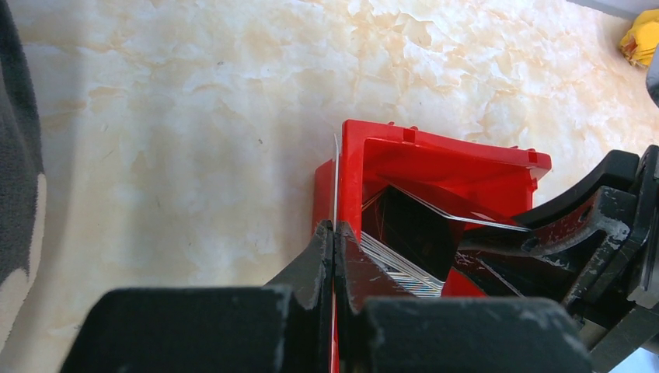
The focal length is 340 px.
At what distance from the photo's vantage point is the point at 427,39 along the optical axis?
0.29 metres

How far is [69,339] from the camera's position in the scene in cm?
17.3

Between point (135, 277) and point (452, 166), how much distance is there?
19.4 cm

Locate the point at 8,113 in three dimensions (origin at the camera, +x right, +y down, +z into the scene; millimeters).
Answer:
(-126, -28, 128)

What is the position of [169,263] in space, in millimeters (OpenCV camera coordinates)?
(-96, 45, 194)

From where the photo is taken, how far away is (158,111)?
204 mm

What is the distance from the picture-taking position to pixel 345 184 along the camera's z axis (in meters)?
0.15

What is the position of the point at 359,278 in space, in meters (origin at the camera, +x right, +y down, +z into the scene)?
(0.006, 0.023, 0.085)

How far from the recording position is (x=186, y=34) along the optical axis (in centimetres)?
21.7

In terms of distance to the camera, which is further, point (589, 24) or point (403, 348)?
point (589, 24)

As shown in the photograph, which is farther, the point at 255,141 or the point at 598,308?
the point at 255,141

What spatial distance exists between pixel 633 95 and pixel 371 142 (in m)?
0.41

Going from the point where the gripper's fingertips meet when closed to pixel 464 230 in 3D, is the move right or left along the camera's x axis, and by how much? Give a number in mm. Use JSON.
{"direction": "right", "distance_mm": 79}

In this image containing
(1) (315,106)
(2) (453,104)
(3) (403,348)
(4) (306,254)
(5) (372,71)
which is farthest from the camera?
(2) (453,104)

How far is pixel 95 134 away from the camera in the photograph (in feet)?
0.63

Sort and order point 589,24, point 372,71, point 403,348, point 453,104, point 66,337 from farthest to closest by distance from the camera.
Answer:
point 589,24 → point 453,104 → point 372,71 → point 66,337 → point 403,348

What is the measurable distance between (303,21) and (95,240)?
0.20 meters

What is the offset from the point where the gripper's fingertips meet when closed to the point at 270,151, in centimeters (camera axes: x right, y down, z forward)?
(-4.4, -4.2, 7.6)

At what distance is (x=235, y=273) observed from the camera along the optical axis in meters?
0.21

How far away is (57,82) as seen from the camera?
7.39 inches

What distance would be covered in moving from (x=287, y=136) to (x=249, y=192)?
47 millimetres

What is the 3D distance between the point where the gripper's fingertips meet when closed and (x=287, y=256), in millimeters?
81

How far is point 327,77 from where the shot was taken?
249mm

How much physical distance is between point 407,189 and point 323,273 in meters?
0.13

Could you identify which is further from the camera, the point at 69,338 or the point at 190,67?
the point at 190,67

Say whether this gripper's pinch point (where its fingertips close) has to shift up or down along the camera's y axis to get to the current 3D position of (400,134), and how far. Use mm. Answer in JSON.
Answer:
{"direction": "up", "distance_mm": 46}

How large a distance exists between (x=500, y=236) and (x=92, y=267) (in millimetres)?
225
